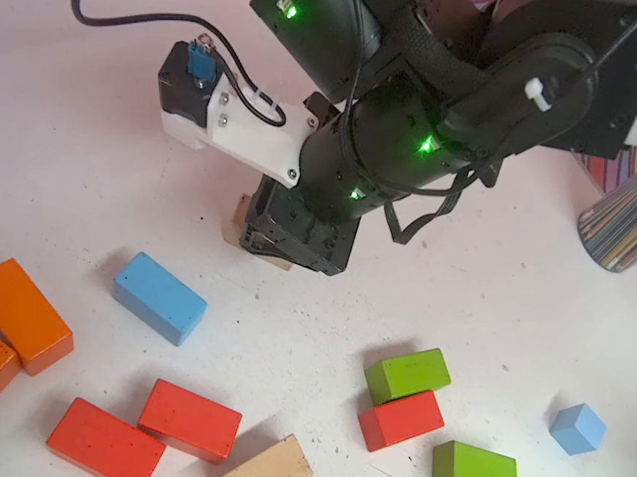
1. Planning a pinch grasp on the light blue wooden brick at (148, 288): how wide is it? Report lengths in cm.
3.5cm
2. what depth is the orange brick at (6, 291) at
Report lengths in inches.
11.8in
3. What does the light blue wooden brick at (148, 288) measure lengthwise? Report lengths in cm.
6.1cm
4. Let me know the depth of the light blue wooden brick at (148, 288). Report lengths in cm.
33.9cm
